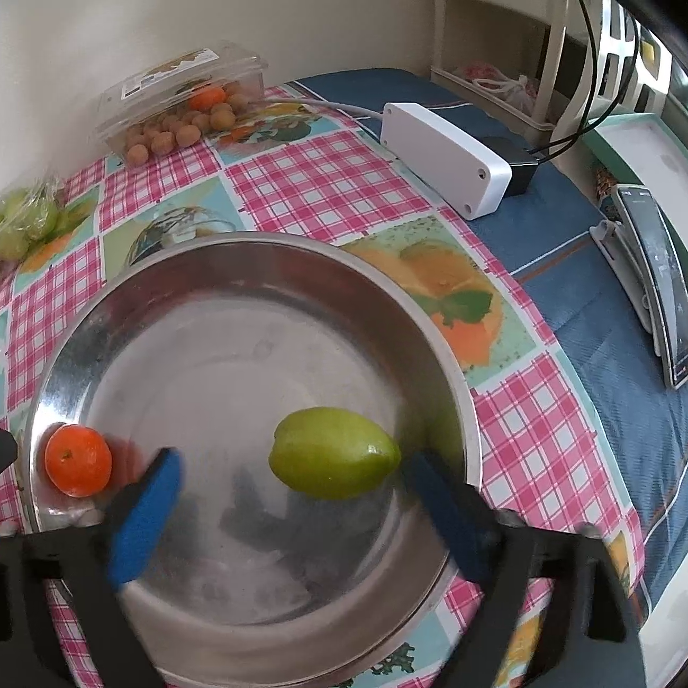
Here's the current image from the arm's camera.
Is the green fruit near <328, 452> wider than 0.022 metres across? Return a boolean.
True

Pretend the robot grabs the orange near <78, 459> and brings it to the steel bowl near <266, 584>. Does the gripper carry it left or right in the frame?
Right.

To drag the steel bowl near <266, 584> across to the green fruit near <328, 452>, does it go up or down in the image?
Up.

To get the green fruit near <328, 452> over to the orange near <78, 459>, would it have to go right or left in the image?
Left.

